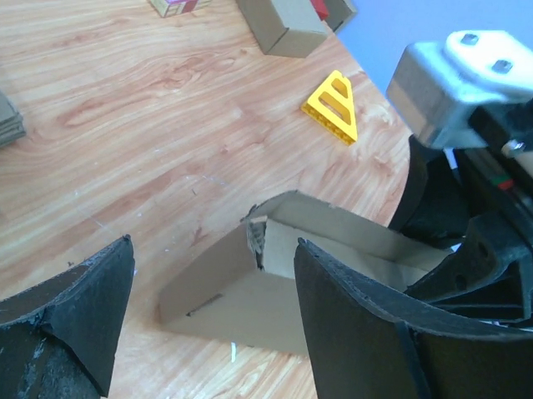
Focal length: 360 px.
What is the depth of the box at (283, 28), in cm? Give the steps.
Real size: about 11.2 cm
Endpoints: (250, 28), (325, 28)
Apparent size = 325 - 250 = 75 px
Distance = focal length * real size / apparent size = 360 * 11.2 / 75 = 53.8 cm
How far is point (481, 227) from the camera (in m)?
0.15
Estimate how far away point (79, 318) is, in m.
0.09
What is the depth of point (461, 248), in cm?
17.3
